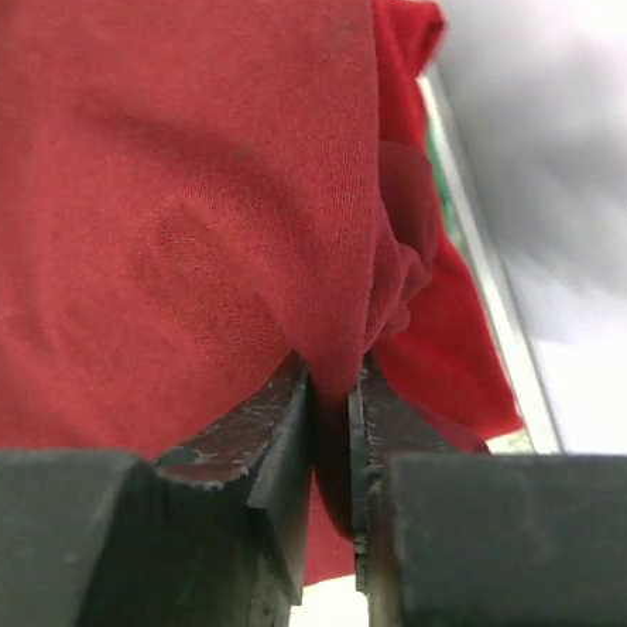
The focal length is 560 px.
Tell me the along-axis distance from the gripper's tips to the maroon t-shirt at (144, 189). [millimeters] Roughly is fine. 28 mm
so is the maroon t-shirt at (144, 189) left of the tool tip or what Yes
